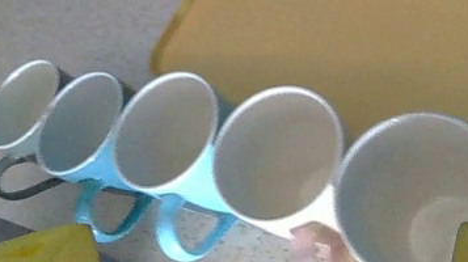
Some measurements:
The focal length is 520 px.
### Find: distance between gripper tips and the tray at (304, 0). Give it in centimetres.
approximately 38.9cm

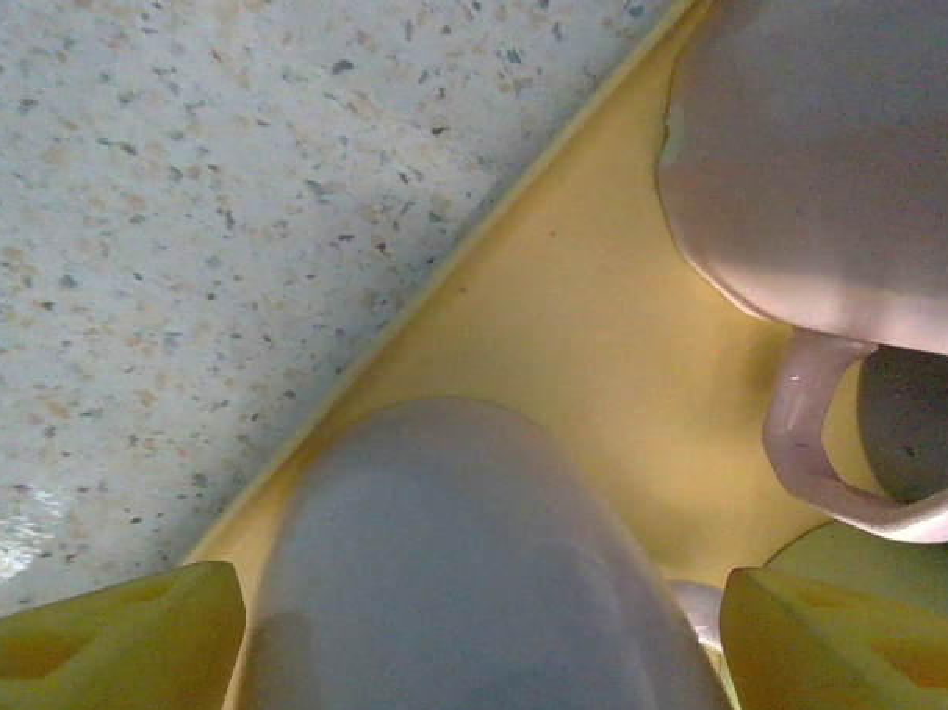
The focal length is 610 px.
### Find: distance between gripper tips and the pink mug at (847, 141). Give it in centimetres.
approximately 8.6cm

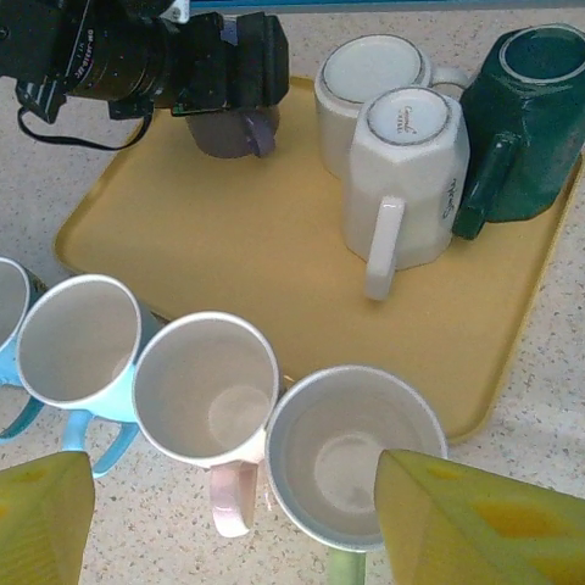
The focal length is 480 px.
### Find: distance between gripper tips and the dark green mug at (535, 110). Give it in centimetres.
approximately 28.9cm

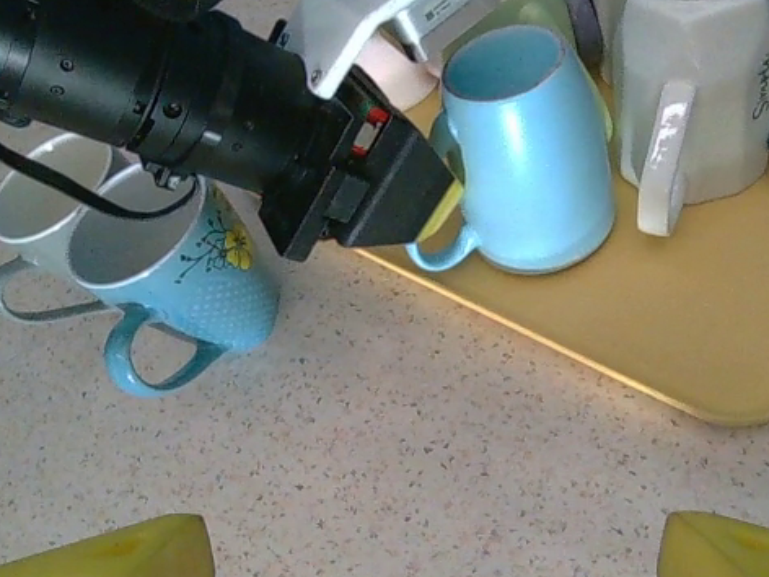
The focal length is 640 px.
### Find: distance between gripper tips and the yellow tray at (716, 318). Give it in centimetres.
approximately 25.8cm

